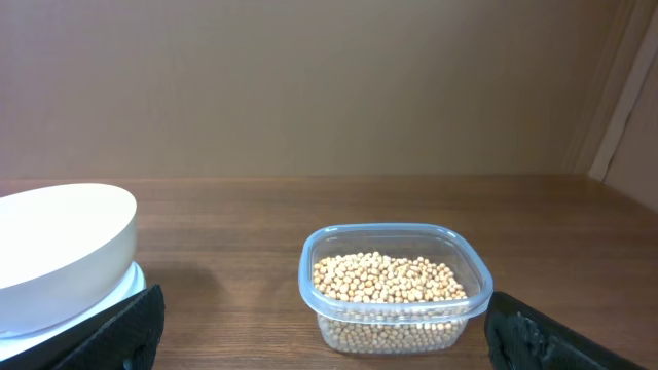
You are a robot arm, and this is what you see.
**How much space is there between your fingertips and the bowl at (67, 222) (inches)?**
15.0in

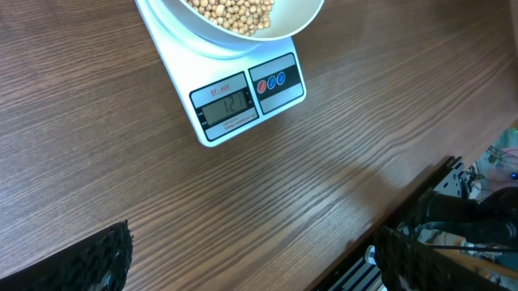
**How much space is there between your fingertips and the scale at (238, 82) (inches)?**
8.5in

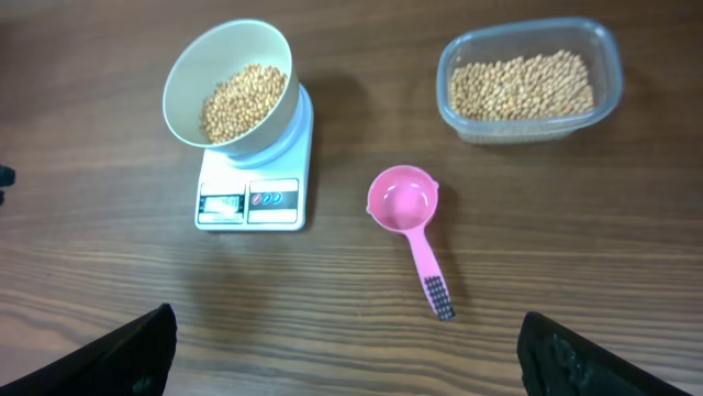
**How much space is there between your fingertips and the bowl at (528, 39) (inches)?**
15.1in

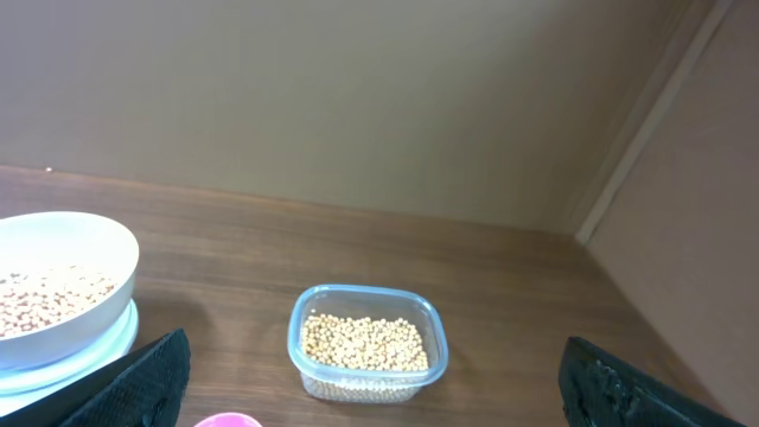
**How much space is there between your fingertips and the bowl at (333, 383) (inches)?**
11.2in

